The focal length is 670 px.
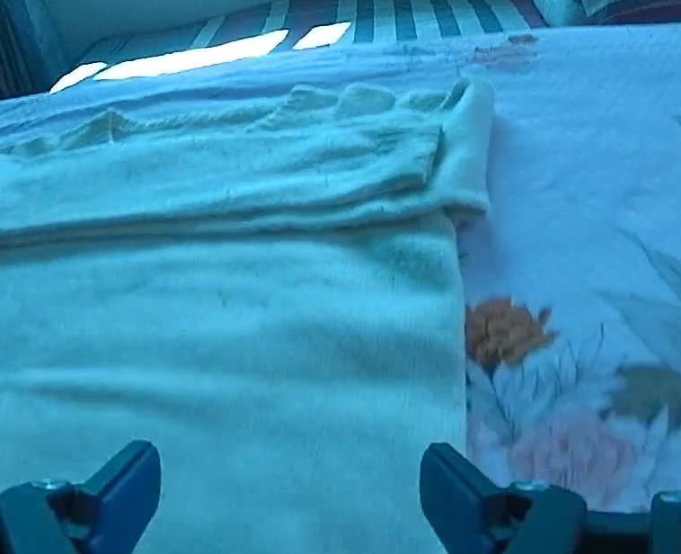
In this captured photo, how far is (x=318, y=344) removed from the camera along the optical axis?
27.0 cm

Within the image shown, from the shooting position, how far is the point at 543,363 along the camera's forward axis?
0.825 ft

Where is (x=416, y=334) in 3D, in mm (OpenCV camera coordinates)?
(30, 23, 266)

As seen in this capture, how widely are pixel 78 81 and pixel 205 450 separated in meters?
1.685

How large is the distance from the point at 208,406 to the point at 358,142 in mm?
211

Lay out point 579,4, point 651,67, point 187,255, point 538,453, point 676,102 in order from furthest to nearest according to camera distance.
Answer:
1. point 579,4
2. point 651,67
3. point 676,102
4. point 187,255
5. point 538,453

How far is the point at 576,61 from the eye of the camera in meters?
0.496

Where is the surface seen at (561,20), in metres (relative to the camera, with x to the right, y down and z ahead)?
(0.490, -0.563, 1.350)

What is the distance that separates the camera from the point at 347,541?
19.9 cm

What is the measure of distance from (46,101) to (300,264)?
44.7 cm

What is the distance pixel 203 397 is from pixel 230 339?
0.034 meters

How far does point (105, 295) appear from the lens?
1.060 feet

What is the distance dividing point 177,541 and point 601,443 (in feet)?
0.487

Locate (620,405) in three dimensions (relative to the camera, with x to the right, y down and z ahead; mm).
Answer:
(103, 46, 229)

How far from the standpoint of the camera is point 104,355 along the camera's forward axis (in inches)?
11.20

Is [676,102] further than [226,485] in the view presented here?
Yes

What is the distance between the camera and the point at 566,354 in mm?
253

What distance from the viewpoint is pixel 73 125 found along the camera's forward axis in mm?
541

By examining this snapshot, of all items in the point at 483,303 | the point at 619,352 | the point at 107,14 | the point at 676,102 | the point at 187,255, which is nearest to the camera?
the point at 619,352

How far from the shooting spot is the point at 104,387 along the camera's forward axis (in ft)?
0.874

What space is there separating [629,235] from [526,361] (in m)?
0.104

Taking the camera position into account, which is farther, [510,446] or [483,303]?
[483,303]

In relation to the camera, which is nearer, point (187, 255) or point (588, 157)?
point (187, 255)
